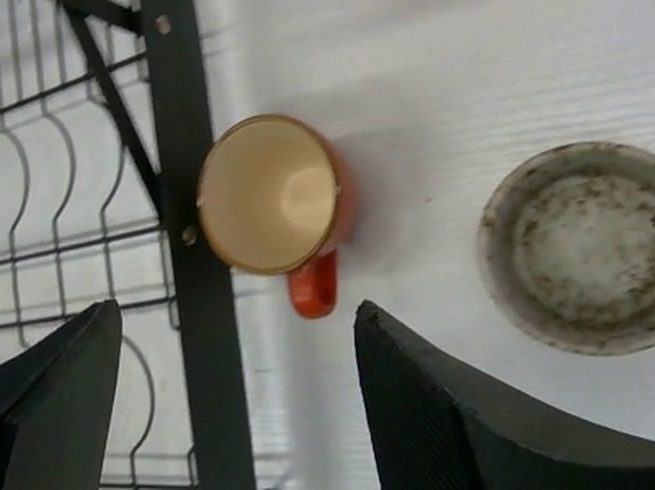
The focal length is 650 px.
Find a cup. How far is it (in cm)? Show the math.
Position in the image: (276, 187)
Edges: (243, 270), (331, 146)
Size in pixels = sqrt((331 - 243)**2 + (270 - 146)**2) = 152 px
Real size ~ 6.1 cm
Distance from the camera = focal length * real size / size in pixels = 650 * 6.1 / 152 = 26.1 cm
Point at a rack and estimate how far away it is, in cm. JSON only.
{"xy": [4, 131], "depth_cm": 40.9}
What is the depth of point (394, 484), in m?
0.110
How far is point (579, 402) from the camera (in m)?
0.250
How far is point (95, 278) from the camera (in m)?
0.371
